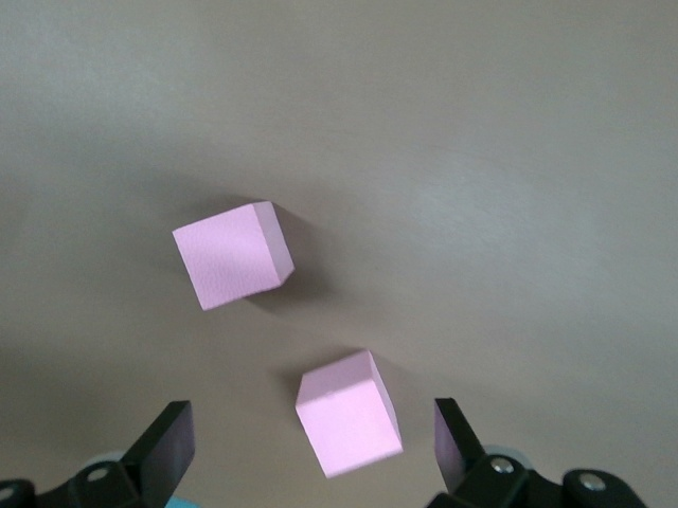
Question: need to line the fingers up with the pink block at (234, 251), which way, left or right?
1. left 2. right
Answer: 1

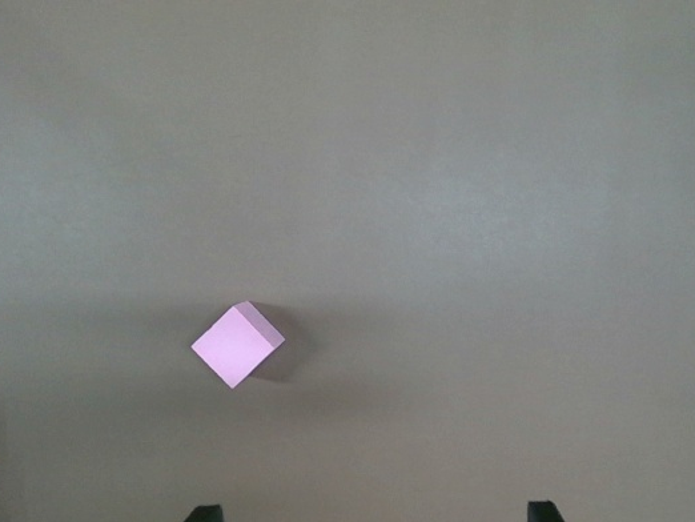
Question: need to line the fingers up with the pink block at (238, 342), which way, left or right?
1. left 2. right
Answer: 1

